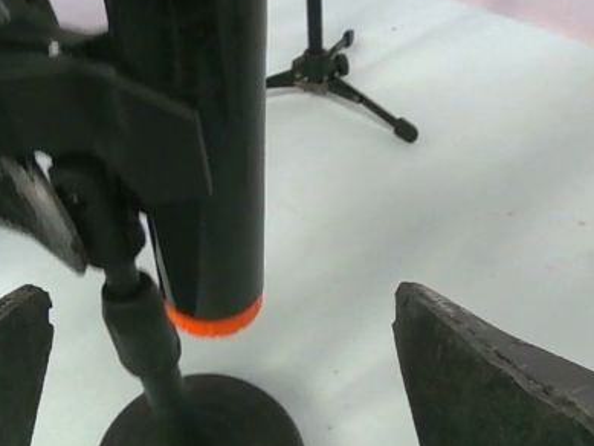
> Depth estimate for the surface at 64,61, please. Answer in a sentence.
The surface at 64,61 sits about 15.3 centimeters away.
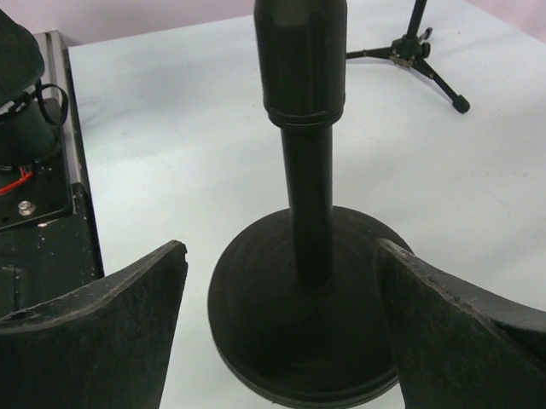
> Depth estimate for the surface at 241,89, please. Answer in a sentence.
The surface at 241,89 sits about 49.0 centimeters away.
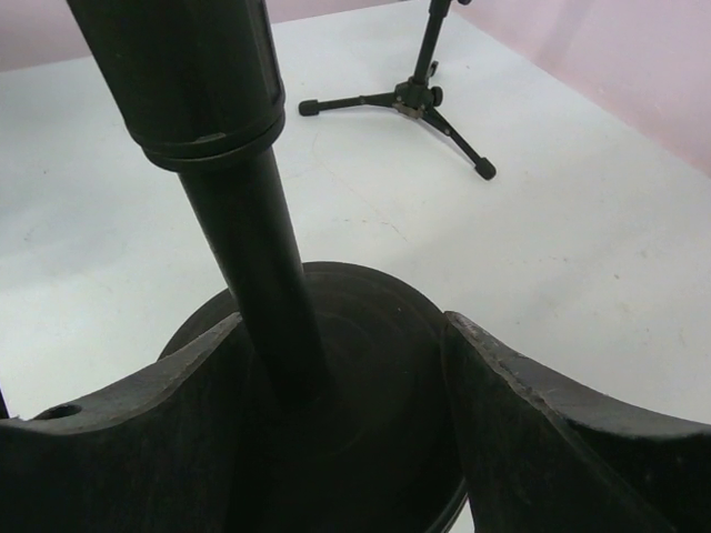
> Depth estimate for the surface at 458,267, please. Answer in a sentence.
The surface at 458,267 sits about 41.1 centimeters away.
